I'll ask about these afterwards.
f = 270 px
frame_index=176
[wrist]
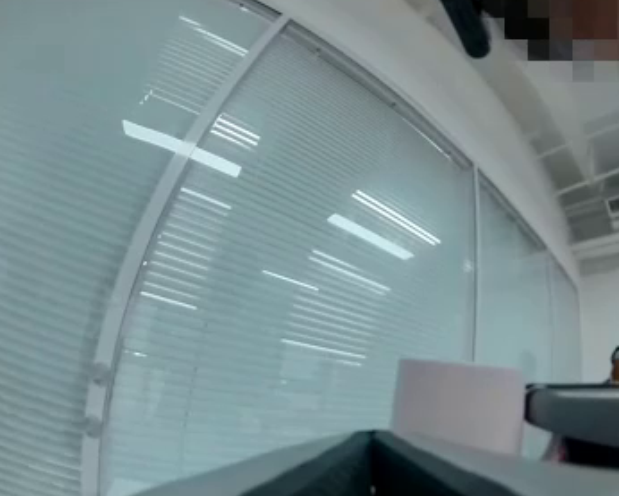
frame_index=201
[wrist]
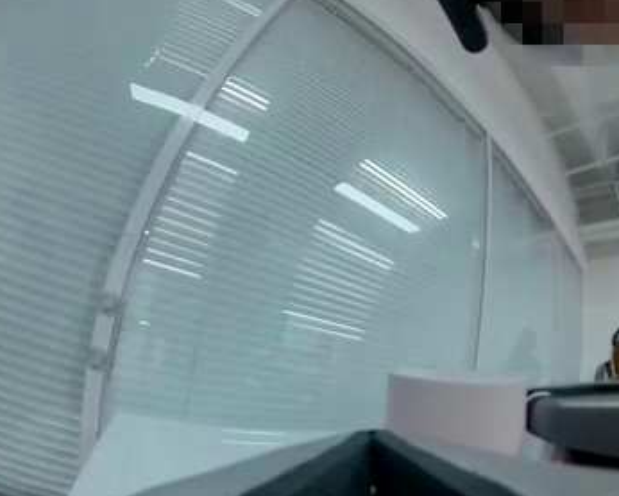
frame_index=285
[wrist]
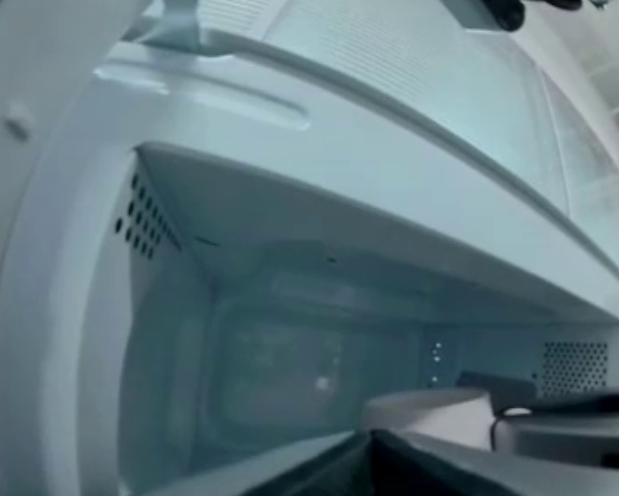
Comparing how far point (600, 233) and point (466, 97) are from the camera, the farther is point (600, 233).
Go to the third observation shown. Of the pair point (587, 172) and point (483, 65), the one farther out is point (587, 172).
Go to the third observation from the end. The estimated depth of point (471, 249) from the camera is 1.191 metres.
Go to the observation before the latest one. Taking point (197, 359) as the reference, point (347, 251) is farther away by 0.237 metres.
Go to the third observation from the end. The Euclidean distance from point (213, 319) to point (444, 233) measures 0.992 metres.
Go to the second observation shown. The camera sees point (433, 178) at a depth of 1.043 metres.
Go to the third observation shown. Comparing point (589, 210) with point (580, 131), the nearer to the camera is point (589, 210).
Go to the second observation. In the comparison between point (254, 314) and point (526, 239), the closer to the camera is point (254, 314).
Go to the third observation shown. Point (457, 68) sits 0.799 metres from the camera.
